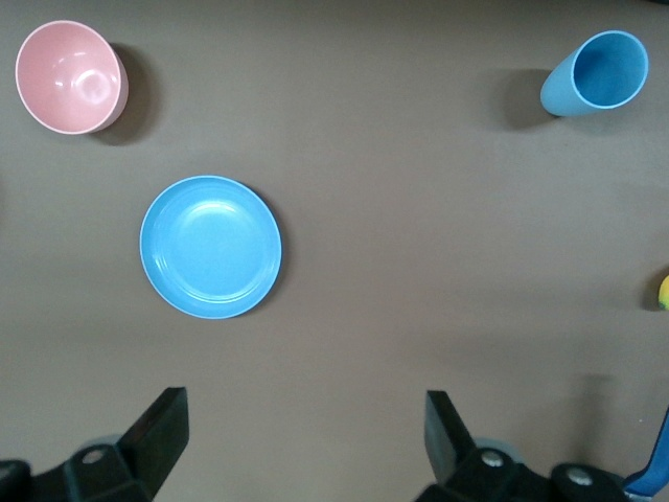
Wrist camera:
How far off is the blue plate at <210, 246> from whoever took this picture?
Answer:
57.2 centimetres
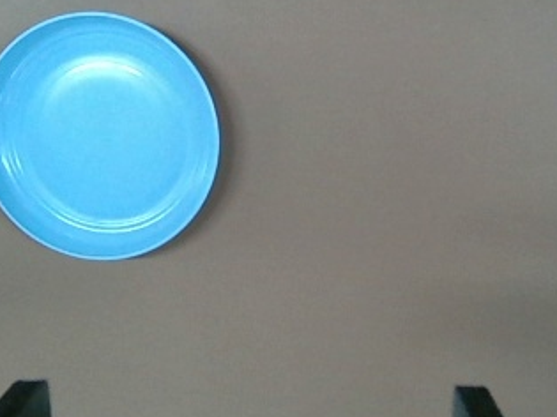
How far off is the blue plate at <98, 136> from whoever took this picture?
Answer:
56.4 centimetres
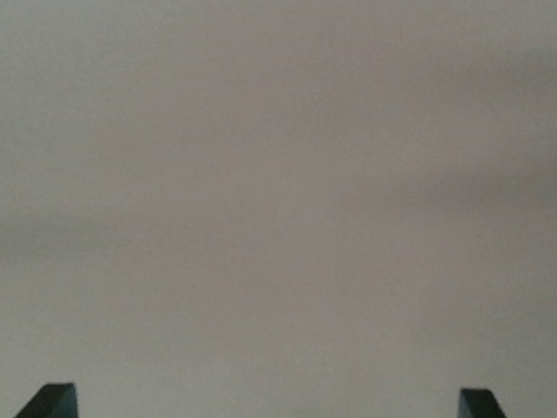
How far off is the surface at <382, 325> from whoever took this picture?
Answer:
59.9 centimetres
